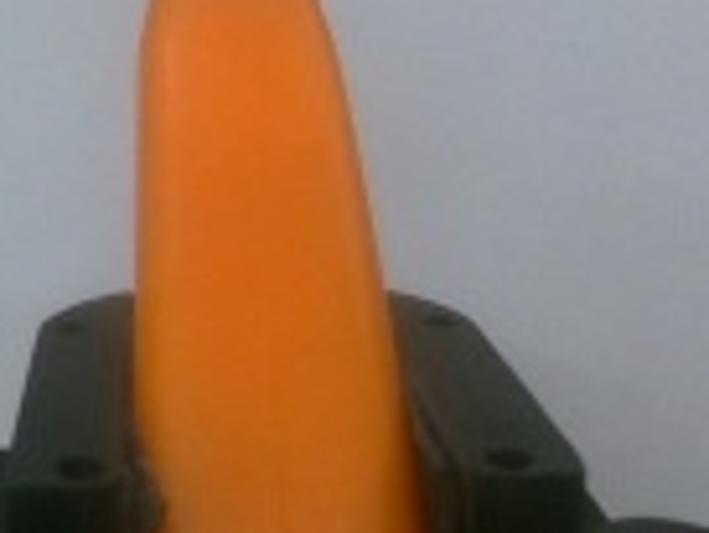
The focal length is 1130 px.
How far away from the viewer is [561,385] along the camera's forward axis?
0.711 feet

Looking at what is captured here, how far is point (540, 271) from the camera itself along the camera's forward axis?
23.9 centimetres

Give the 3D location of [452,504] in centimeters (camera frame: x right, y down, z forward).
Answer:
(0.7, 1.7, 8.1)

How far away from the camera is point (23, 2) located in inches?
12.58

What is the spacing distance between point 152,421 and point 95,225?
0.543 ft

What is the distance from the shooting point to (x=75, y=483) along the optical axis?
0.248 ft

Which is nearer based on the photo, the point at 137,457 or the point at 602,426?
the point at 137,457

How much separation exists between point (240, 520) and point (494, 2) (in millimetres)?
252

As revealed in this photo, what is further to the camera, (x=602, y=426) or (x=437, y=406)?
(x=602, y=426)

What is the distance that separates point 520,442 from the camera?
0.084 m

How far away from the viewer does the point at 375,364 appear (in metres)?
0.095

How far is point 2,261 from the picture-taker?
0.785 ft

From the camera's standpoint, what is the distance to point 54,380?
9.1cm

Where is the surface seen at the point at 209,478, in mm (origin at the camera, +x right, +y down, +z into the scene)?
(-11, 16, 85)

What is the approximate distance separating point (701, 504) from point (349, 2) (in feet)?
0.565

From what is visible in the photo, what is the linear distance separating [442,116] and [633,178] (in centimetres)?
4.6

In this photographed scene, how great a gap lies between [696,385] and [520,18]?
5.00 inches

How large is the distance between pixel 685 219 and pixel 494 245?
4.0cm

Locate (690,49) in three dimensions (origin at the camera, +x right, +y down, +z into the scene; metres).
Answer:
(0.080, -0.053, 0.297)

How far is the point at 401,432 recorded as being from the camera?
0.092m
